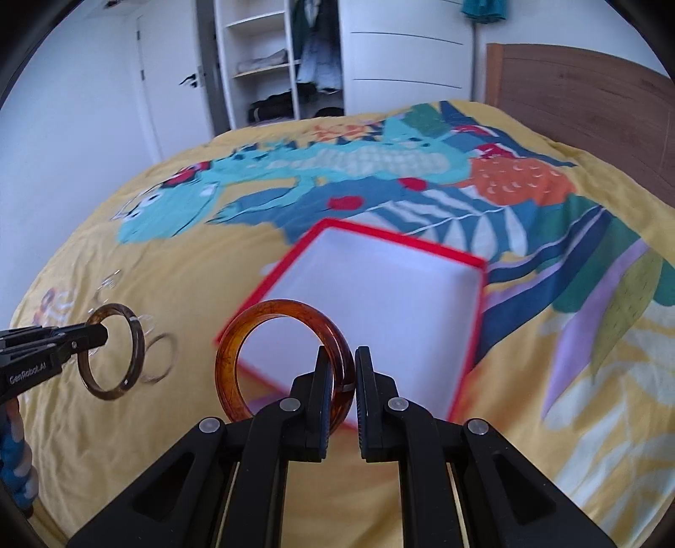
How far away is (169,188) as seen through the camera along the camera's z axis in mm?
598

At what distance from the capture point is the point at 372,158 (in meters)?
0.553

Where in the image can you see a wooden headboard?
(591, 106)

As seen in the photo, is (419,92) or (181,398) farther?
(419,92)

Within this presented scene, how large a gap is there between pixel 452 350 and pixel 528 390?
8.3cm

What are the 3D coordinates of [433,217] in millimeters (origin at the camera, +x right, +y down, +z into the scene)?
(135, -106, 367)

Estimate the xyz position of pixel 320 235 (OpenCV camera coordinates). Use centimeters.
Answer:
(-3.1, -7.1, 34.3)

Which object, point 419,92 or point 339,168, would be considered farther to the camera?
point 419,92

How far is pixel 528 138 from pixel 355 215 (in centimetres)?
57.3

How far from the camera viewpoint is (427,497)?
0.040m

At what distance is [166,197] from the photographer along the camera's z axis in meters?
0.552

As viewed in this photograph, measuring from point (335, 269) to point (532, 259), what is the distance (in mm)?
261

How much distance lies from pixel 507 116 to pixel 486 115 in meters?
0.081

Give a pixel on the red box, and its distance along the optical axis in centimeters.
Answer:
(380, 295), 27.5 centimeters

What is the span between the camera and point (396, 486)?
150 millimetres

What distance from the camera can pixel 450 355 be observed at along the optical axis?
217mm

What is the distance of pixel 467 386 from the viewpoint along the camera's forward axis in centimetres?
19.2

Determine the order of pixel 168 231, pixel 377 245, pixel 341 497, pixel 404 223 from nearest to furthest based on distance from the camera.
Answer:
pixel 341 497 < pixel 377 245 < pixel 404 223 < pixel 168 231

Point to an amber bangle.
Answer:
(228, 350)

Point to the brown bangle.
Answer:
(137, 350)

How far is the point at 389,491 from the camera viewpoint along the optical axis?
0.483 feet
